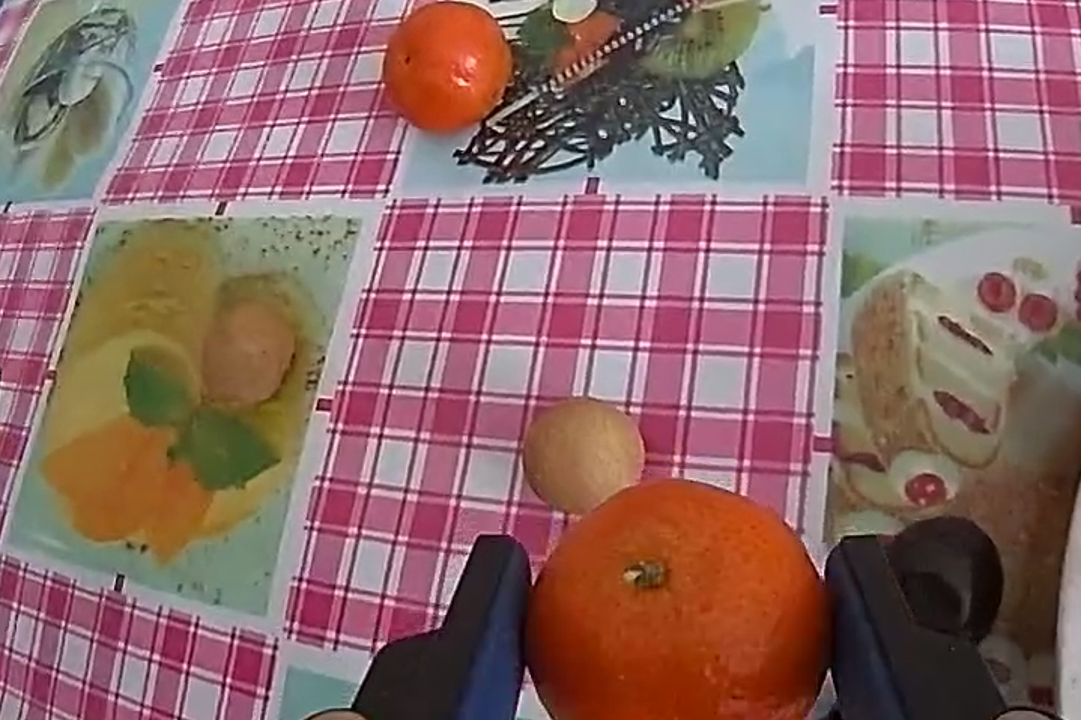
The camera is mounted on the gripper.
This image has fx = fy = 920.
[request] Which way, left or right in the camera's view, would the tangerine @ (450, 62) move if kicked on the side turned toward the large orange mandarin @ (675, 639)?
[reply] left
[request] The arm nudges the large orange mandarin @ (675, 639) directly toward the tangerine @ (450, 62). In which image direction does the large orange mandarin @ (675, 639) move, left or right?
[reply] left
